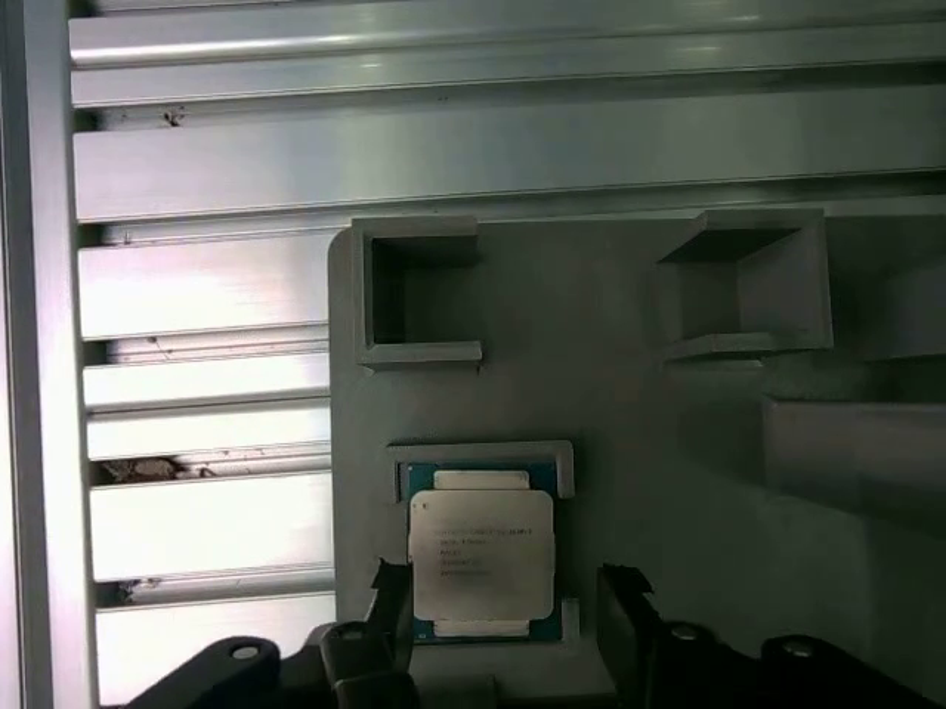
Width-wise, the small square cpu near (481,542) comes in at 4.3 centimetres.
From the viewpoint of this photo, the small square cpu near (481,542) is 17.3 centimetres away.
